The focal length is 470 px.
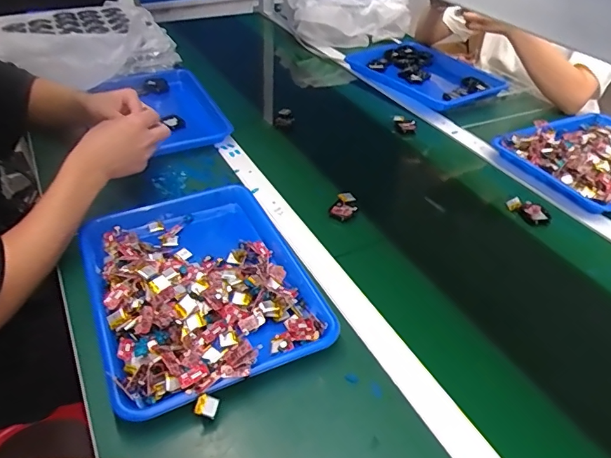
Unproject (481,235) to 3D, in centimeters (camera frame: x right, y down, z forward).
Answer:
(47.8, 1.6, 128.5)

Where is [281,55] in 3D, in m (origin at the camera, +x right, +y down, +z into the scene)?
(-0.079, -0.564, 1.541)

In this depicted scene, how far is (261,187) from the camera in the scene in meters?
0.77

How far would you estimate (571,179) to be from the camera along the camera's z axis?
0.78 m

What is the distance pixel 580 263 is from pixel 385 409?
1.301 ft

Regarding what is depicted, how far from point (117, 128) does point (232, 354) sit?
353 mm

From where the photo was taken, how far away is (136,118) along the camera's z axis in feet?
2.11

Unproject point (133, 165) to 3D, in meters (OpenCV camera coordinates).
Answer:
(-0.236, -0.086, 0.649)

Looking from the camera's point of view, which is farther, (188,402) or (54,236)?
(54,236)

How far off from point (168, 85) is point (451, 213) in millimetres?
789

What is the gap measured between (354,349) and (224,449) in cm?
17.1

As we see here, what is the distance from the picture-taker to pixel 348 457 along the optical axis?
0.46 metres

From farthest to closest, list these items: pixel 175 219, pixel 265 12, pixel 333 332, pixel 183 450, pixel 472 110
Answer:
pixel 265 12
pixel 472 110
pixel 175 219
pixel 333 332
pixel 183 450

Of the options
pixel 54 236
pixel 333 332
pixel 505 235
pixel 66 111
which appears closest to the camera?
pixel 333 332

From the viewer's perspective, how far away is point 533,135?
0.86 metres

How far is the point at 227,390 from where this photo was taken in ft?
1.58

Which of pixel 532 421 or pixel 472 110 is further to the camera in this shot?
pixel 472 110

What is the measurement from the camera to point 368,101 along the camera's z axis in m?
1.43

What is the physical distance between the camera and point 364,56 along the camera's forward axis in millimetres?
1161

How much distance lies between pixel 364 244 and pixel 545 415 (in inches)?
12.14

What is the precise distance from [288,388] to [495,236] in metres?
0.94

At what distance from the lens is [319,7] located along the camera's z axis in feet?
4.11

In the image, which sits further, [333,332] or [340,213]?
[340,213]
